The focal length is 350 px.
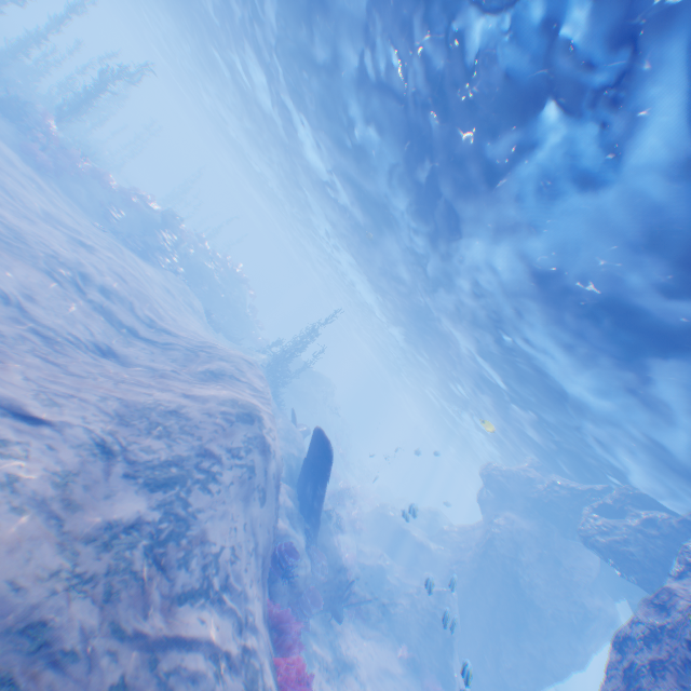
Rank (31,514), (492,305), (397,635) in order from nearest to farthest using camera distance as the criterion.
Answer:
(31,514), (492,305), (397,635)

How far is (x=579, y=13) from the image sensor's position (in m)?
5.92

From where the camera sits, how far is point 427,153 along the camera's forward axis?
467 inches

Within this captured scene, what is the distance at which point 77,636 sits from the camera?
3.62m

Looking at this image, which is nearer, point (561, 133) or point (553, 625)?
point (561, 133)

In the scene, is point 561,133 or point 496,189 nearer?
point 561,133

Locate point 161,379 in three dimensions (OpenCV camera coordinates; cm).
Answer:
(-533, 98, 1000)

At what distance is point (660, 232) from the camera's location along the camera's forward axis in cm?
715

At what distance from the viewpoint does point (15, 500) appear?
4.29m

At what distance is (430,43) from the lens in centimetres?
884

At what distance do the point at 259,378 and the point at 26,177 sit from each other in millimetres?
13868

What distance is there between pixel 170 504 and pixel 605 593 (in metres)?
23.8

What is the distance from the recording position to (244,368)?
1344cm

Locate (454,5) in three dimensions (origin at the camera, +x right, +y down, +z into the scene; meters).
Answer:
(2.41, -7.54, 7.68)

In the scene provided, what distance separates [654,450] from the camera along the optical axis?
12.0 meters

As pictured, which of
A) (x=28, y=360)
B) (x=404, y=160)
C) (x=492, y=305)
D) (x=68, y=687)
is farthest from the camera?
(x=492, y=305)

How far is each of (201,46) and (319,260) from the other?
22857mm

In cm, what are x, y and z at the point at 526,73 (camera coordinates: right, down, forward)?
(383, -576, 732)

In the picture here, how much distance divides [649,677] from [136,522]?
1006 cm

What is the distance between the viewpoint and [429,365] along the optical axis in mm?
31453

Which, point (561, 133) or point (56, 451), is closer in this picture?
point (56, 451)

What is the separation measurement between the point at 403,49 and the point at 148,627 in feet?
44.9

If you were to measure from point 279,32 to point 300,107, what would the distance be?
3370 mm
